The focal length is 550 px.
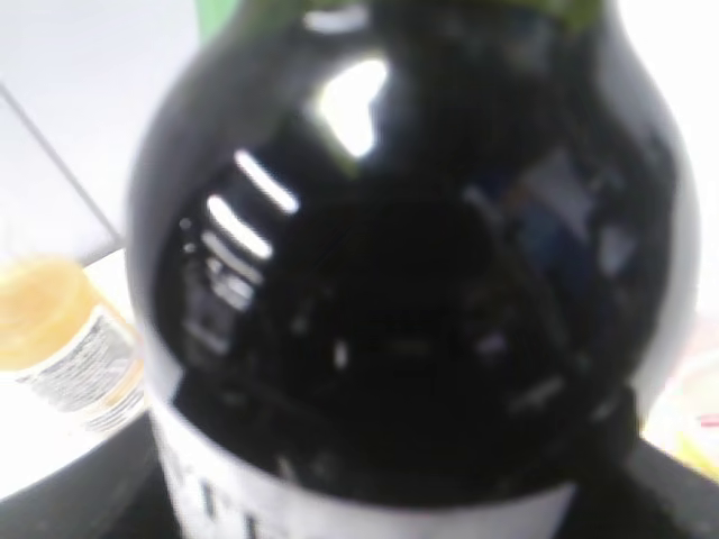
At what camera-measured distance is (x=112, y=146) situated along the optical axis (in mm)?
390

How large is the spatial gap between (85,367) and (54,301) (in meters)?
0.029

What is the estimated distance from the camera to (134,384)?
0.803 ft

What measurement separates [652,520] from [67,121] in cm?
39.7

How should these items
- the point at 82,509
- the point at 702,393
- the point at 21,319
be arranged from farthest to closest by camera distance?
the point at 702,393
the point at 21,319
the point at 82,509

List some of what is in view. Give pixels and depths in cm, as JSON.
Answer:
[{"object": "orange juice bottle", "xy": [62, 338], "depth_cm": 20.9}]

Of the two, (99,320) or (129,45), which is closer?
(99,320)

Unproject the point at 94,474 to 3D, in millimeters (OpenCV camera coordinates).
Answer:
(-36, 30, 75)

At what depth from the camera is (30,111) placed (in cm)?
35.4

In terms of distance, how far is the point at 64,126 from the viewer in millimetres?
368

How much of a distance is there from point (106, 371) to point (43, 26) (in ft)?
0.745

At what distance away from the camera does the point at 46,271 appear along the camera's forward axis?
22.6 centimetres

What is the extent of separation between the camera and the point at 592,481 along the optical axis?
8.0cm

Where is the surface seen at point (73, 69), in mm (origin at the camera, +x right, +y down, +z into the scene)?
(-183, -117, 352)

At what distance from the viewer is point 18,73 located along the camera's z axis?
1.111ft

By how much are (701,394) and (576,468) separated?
0.239 m

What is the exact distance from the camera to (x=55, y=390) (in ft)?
0.698
